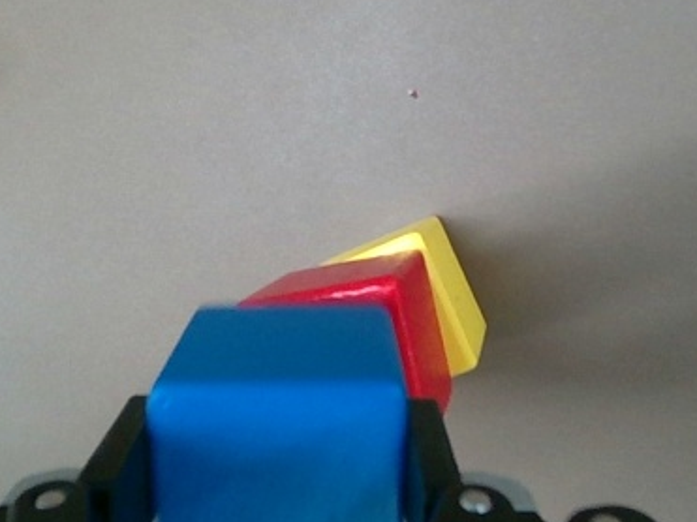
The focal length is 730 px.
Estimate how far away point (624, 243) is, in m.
0.272
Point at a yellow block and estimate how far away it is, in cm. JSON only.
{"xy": [463, 322], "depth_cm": 24.8}
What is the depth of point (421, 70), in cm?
28.8
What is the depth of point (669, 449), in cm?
27.2
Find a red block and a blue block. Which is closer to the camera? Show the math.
Red block: at (391, 282), depth ≈ 19.7 cm
Blue block: at (275, 404), depth ≈ 13.4 cm
Comparison: 13.4 < 19.7
Closer to the camera: blue block
